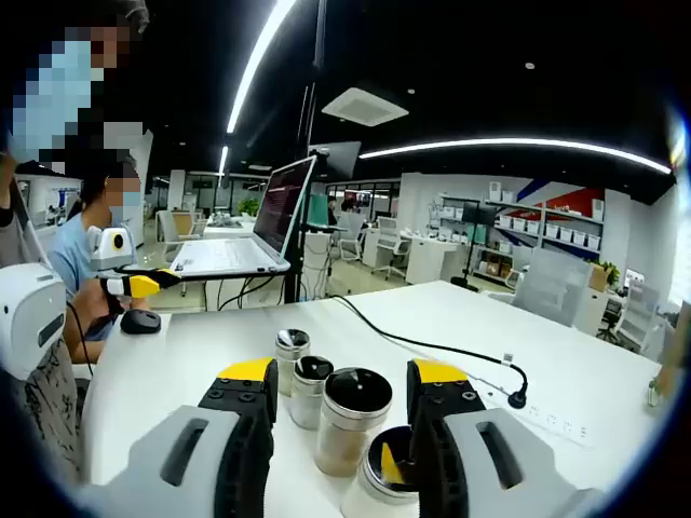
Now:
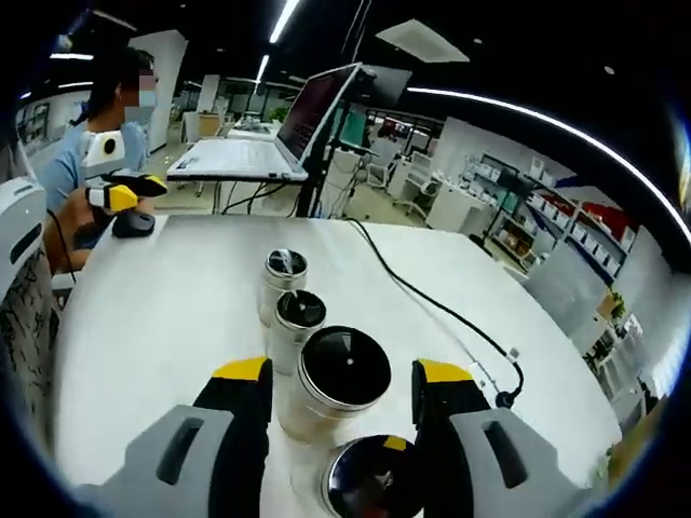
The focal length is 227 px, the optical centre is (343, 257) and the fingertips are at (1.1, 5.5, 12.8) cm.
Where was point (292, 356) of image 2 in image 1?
[315, 408]
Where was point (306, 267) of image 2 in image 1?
[308, 339]
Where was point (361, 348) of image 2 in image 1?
[366, 377]
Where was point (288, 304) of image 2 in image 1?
[303, 365]
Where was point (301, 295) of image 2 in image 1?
[311, 358]
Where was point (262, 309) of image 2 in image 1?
[278, 380]
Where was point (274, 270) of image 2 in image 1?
[283, 345]
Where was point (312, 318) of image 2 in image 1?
[324, 373]
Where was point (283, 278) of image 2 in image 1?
[292, 351]
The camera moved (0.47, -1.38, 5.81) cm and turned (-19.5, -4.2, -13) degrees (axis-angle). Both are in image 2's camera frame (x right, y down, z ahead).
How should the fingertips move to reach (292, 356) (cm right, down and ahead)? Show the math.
Same point in image 1: (315, 408)
Lens distortion: too large to triangulate
Depth ~ 19.3 cm
Right of the camera ~ -4.8 cm
Down from the camera ~ 9.2 cm
Offset = (right, down, depth) - fingertips = (-4.8, 9.2, 19.3) - (1.1, 5.5, 12.8) = (-5.9, 3.7, 6.5) cm
Would closing now pinch that exact spot? no
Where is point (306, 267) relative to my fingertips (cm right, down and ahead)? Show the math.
Same point in image 1: (308, 339)
Lens distortion: too large to triangulate
Depth ~ 23.6 cm
Right of the camera = (x - centre x) * depth / focal length = (306 - 343) * 23.6 / 227 = -3.8 cm
Down from the camera = (y - centre y) * depth / focal length = (267 - 257) * 23.6 / 227 = 1.0 cm
Offset = (right, down, depth) - fingertips = (-3.8, 1.0, 23.6) - (1.1, 5.5, 12.8) = (-4.9, -4.5, 10.8) cm
Would closing now pinch that exact spot? no
